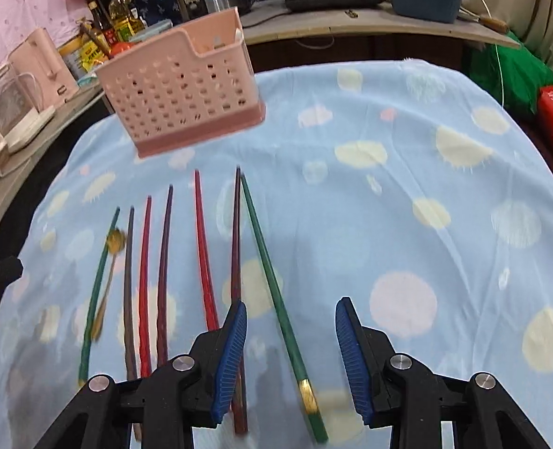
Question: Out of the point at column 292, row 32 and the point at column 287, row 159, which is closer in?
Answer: the point at column 287, row 159

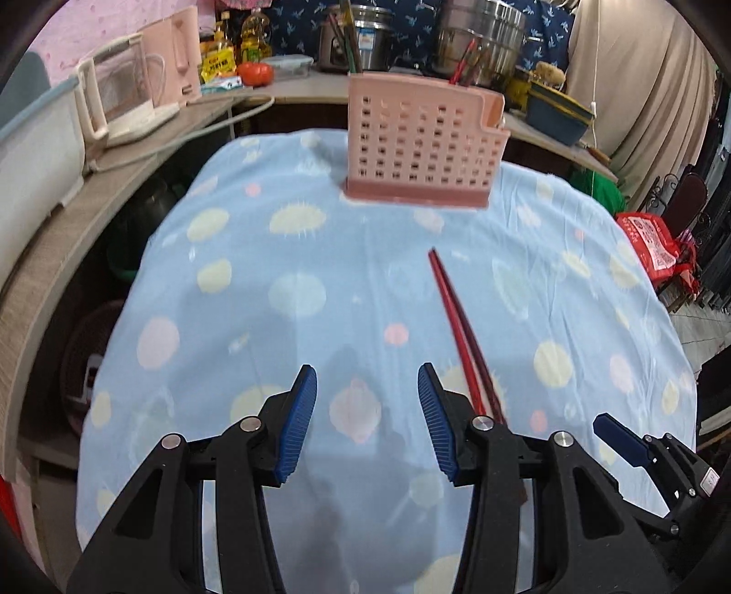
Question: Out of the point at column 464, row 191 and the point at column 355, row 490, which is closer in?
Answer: the point at column 355, row 490

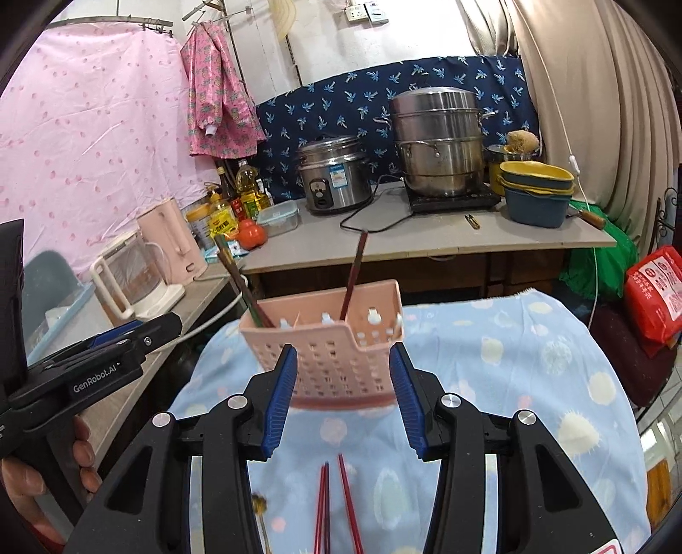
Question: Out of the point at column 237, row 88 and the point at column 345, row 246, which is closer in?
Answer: the point at column 345, row 246

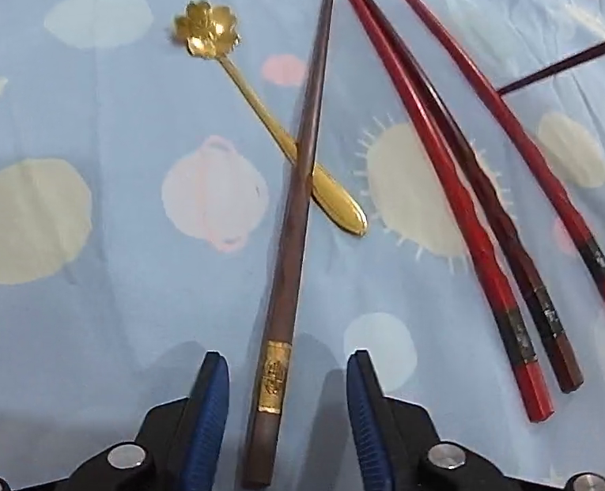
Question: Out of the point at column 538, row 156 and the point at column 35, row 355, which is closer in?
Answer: the point at column 35, row 355

